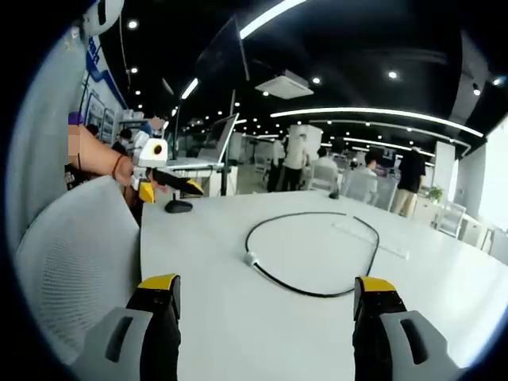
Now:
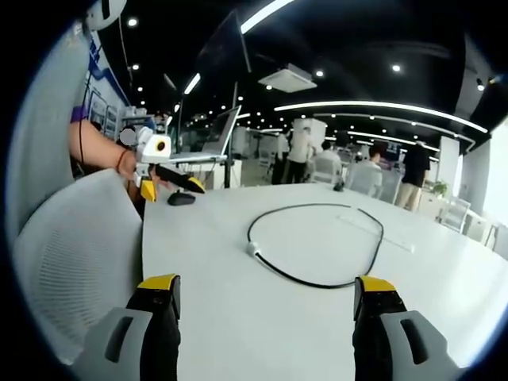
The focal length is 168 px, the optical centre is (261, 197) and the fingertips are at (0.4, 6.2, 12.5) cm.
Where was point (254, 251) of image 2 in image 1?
[252, 261]
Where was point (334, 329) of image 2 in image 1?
[331, 336]
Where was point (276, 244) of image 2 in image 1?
[273, 253]
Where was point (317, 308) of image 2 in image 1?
[315, 316]
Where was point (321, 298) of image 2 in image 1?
[318, 306]
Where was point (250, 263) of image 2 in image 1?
[248, 272]
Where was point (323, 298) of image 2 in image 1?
[320, 306]
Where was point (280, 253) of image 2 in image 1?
[277, 262]
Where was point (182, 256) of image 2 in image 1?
[180, 265]
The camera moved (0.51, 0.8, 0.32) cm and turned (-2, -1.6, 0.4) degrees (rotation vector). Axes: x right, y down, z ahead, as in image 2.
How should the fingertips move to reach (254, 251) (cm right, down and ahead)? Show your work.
Match in image 1: (252, 261)
Lens distortion: small
Without the rotation = (252, 261) rotated by (2, 1.6, -0.4) degrees = (257, 254)
Shift in x = 257 - 254 = 3 px, too small to triangulate
Estimated depth ≈ 30.3 cm
Right of the camera ≈ -1.4 cm
Down from the camera ≈ 10.1 cm
From the fingertips = (right, down, depth) - fingertips = (-1.4, 10.1, 30.3) - (0.4, 6.2, 12.5) = (-1.8, 3.9, 17.8) cm
Would the fingertips close on that exact spot? no
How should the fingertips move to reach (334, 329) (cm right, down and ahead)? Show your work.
Match in image 1: (331, 336)
Lens distortion: too large to triangulate
Estimated depth ≈ 15.0 cm
Right of the camera ≈ 9.4 cm
Down from the camera ≈ 17.0 cm
From the fingertips = (right, down, depth) - fingertips = (9.4, 17.0, 15.0) - (0.4, 6.2, 12.5) = (9.0, 10.8, 2.5) cm
Would the fingertips close on that exact spot? no
